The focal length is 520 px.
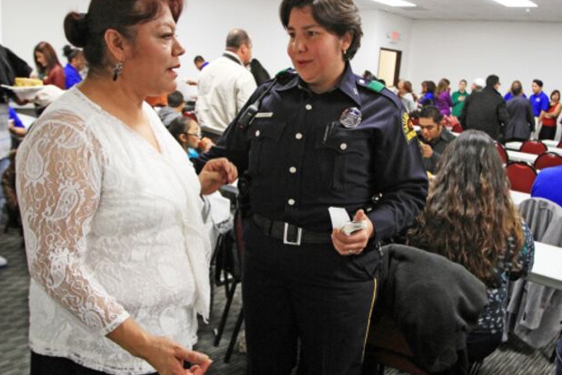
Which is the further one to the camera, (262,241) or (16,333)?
(16,333)

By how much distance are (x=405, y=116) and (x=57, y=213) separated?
3.67 ft

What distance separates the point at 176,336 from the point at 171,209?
30cm

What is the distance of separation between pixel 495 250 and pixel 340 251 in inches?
33.1

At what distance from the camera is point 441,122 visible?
409cm

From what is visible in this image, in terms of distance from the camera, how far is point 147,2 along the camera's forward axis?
1.08m

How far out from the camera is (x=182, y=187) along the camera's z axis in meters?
1.18

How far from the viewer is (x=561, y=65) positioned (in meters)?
13.2

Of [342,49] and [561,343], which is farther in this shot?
[561,343]

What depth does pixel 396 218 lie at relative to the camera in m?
1.60

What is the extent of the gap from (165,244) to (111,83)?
361 mm

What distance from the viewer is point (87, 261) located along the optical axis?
1069 millimetres

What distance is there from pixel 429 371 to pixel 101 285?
1.32 m

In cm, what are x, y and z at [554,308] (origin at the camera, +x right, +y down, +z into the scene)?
(158, 70, 295)

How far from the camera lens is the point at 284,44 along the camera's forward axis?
530 inches

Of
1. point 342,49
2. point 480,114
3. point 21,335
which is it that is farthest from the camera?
point 480,114

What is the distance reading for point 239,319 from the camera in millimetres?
2813

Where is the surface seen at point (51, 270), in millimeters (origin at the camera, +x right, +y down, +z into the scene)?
(-424, 153, 988)

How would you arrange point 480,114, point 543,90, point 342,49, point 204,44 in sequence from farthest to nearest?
point 543,90 → point 204,44 → point 480,114 → point 342,49

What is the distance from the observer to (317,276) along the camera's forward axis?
1.58 metres

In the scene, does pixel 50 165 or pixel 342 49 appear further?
pixel 342 49

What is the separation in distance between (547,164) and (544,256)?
3299 millimetres

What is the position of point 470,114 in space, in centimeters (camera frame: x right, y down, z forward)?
(313, -120, 847)
